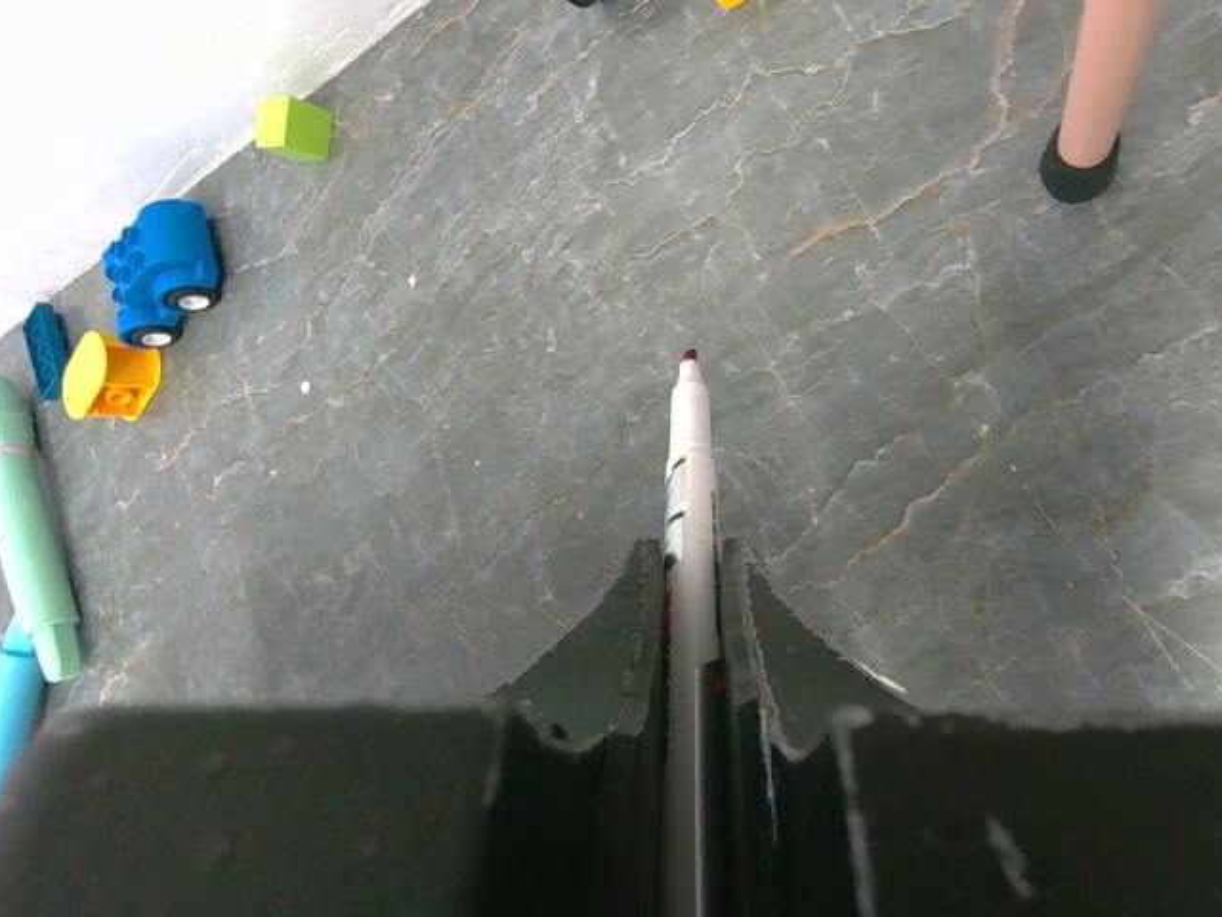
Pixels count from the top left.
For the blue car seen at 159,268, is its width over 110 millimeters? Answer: no
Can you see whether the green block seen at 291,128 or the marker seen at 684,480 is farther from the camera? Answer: The green block sits farther back.
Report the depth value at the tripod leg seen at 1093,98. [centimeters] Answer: Estimated at 17.9 centimeters.
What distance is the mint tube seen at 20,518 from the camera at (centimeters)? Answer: Roughly 57.4 centimeters.
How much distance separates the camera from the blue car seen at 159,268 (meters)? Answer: It's about 0.453 meters away.
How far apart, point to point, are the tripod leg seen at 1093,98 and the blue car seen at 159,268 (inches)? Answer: Estimated: 18.7 inches.
